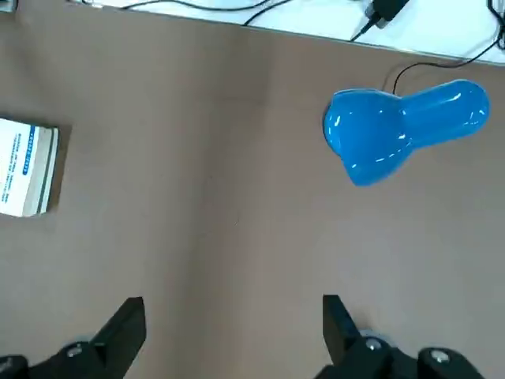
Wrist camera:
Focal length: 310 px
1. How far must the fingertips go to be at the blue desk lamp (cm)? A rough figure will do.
~23 cm.
